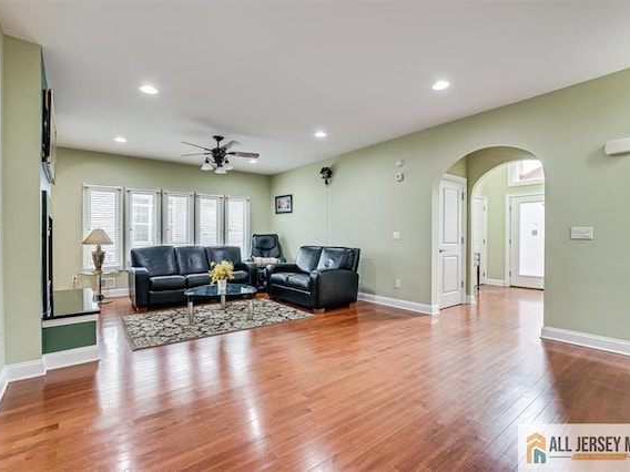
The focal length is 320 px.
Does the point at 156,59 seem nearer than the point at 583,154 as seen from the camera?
Yes

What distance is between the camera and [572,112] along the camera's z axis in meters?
3.47

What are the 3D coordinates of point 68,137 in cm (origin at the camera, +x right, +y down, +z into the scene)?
(-400, -159, 507)

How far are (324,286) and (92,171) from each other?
484 cm

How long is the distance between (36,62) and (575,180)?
5.18 meters

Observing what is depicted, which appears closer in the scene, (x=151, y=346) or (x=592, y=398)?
(x=592, y=398)

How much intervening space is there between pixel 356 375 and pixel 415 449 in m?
0.94

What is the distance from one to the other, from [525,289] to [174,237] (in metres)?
7.61

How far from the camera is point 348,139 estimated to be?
5294 millimetres

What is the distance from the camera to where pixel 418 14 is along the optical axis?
7.48 ft

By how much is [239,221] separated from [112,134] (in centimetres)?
336

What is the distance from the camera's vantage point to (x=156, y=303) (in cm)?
493

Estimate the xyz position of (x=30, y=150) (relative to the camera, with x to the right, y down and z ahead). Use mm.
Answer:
(-2320, -701, 2542)

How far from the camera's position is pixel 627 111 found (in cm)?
317

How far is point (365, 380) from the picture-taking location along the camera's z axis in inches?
103

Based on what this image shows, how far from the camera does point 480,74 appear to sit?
125 inches

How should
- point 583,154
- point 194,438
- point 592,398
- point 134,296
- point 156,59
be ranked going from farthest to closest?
point 134,296 → point 583,154 → point 156,59 → point 592,398 → point 194,438

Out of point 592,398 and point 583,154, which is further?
point 583,154

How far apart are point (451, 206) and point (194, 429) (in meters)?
4.83

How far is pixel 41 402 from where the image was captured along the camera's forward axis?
7.20 ft

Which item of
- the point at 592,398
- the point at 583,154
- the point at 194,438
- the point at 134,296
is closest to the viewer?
the point at 194,438

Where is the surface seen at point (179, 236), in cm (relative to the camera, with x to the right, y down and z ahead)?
(-293, 1, 682)

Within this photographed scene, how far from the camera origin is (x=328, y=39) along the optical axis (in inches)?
101
